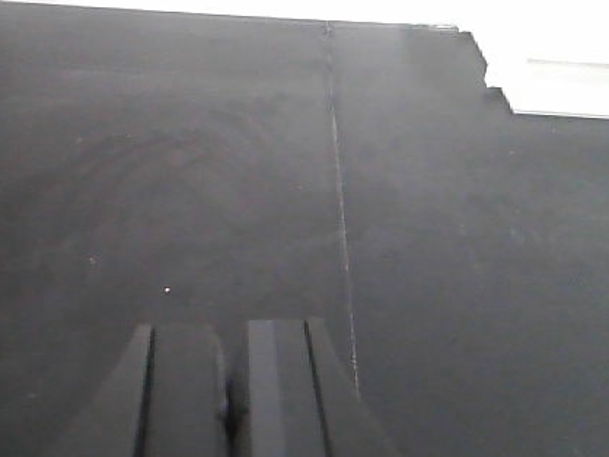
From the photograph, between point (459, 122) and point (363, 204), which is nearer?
point (363, 204)

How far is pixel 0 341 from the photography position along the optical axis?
12.69 inches

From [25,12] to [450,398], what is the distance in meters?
0.59

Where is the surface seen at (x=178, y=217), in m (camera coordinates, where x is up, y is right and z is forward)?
(0.006, -0.075, 0.419)

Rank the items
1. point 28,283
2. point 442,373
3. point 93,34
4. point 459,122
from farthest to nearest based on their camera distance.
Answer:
point 93,34, point 459,122, point 28,283, point 442,373

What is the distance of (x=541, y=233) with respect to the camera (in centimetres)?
43.7

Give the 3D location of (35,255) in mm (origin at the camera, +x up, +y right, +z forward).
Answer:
(-15, -146, 377)

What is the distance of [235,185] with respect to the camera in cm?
45.4

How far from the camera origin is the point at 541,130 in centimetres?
54.9

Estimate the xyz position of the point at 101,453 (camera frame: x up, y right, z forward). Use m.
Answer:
(-0.025, -0.023, 0.079)

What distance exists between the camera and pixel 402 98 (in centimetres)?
58.2

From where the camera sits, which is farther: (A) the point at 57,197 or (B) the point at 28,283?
(A) the point at 57,197

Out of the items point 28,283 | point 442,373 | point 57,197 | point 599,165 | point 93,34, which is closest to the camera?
point 442,373

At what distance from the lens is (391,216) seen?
43.9cm

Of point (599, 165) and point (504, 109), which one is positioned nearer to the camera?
point (599, 165)

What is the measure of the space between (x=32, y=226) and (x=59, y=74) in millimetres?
223

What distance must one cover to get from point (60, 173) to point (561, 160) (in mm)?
338

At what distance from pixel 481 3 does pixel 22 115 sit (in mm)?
428

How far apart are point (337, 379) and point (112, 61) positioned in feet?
1.84

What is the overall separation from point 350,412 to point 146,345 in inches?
1.23

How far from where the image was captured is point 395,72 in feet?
2.06

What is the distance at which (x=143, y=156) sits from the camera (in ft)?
1.56

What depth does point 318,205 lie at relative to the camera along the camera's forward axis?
1.450 feet
